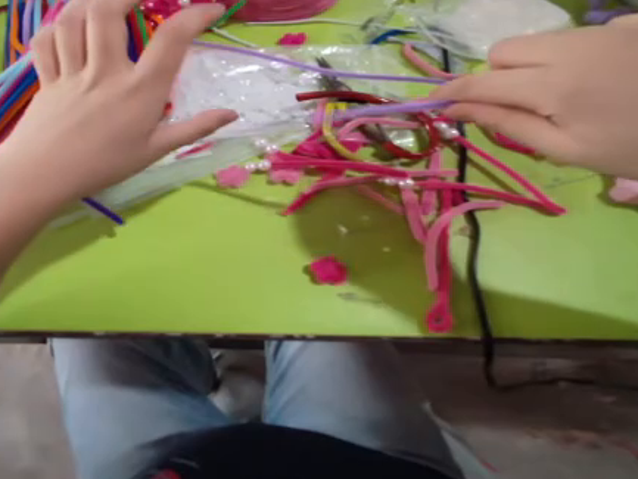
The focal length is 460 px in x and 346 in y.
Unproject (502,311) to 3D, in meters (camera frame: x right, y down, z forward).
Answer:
(0.111, 0.057, 0.346)

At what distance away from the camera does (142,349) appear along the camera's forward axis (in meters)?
0.61

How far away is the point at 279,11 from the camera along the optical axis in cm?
42.2

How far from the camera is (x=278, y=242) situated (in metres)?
0.35

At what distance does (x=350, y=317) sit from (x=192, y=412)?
0.37 metres

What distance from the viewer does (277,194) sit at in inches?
14.25

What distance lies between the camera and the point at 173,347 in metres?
0.76

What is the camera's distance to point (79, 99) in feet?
0.65

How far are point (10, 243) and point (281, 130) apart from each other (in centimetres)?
24.9

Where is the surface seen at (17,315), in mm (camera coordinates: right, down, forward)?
(-209, 73, 297)

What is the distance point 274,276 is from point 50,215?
0.546ft

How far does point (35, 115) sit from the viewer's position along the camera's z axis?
0.20 m

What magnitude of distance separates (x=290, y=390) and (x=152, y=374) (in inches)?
6.65

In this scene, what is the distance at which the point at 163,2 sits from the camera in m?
0.39

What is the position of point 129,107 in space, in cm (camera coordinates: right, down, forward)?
(-9.2, -8.6, 20.6)

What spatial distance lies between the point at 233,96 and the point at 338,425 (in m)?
0.47

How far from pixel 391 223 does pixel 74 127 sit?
24.4cm

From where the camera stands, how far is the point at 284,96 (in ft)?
1.29
